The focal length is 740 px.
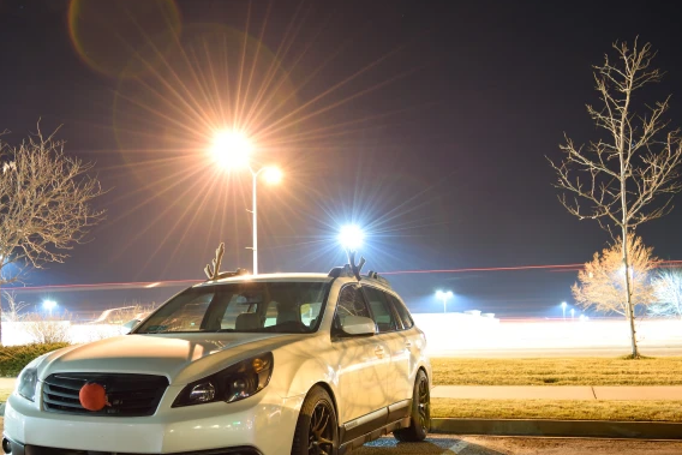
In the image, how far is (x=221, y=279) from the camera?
24.3 feet

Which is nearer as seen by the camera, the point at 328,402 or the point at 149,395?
the point at 149,395

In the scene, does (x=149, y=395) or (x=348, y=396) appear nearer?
(x=149, y=395)

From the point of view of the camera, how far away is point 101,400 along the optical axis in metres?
4.72

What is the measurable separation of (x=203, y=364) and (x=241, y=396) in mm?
337

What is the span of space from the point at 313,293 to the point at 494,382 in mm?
7916

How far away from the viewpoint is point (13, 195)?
2065 cm

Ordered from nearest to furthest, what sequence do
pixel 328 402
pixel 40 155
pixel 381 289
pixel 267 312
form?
pixel 328 402 < pixel 267 312 < pixel 381 289 < pixel 40 155

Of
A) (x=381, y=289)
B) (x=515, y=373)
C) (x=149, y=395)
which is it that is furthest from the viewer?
(x=515, y=373)

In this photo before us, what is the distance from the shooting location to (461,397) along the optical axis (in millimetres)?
11236

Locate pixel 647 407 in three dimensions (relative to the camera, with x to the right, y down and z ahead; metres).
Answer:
(3.98, 2.35, 9.76)

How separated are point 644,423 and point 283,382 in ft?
17.7

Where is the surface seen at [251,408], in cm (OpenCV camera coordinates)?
(-58, 117, 476)

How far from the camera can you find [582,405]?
10136 mm

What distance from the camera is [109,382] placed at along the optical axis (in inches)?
190

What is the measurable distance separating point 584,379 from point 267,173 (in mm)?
10259

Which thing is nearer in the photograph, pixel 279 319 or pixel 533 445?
pixel 279 319

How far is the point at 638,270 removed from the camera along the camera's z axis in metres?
55.2

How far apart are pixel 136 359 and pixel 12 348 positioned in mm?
14493

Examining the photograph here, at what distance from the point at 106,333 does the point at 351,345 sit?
70.4 ft

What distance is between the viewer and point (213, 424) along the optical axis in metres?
4.61

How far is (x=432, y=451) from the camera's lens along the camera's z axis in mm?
7703

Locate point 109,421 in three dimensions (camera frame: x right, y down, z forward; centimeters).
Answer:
(-146, 123, 461)
